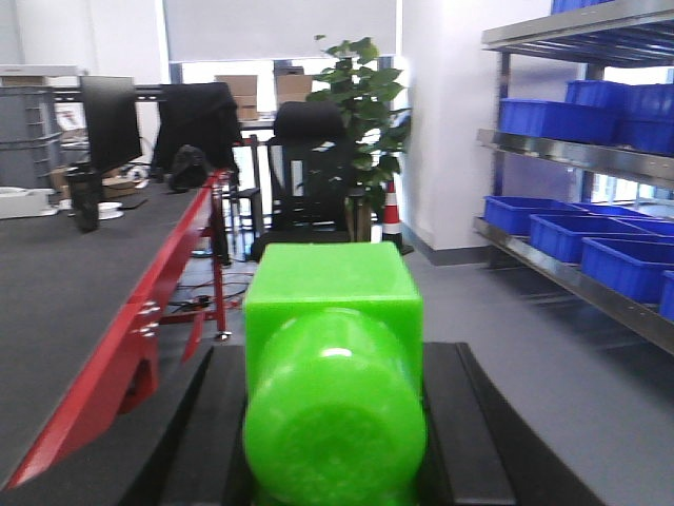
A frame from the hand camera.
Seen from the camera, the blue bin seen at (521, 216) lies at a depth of 264.9 cm.
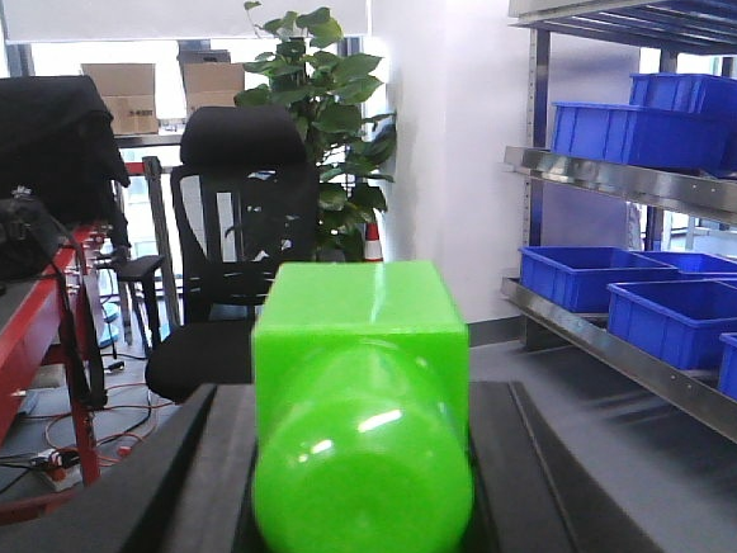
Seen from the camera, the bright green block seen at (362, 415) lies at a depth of 7.7 cm.
